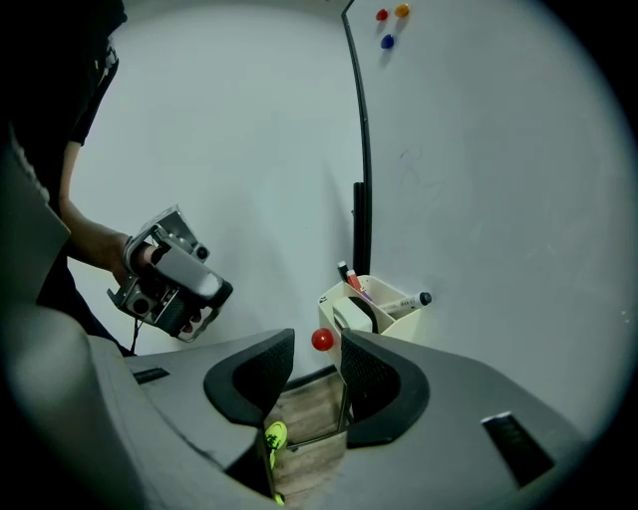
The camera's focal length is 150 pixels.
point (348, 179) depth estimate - 0.737 meters
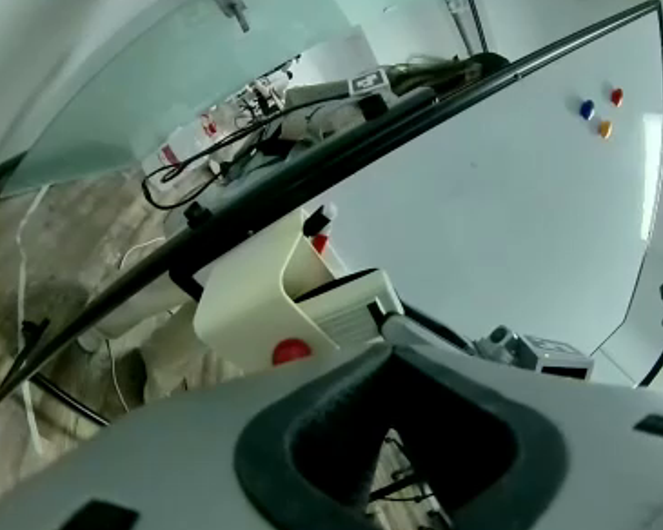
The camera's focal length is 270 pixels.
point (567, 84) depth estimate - 0.219 meters
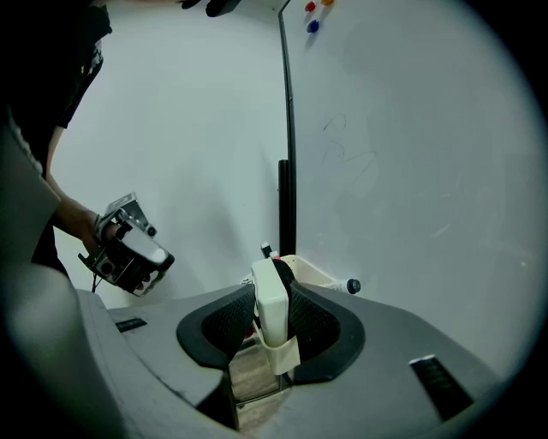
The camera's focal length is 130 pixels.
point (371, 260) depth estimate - 0.100 meters
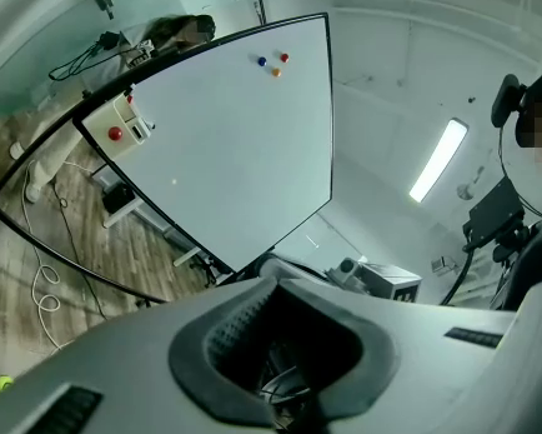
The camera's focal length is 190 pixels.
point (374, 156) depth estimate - 3.010 meters
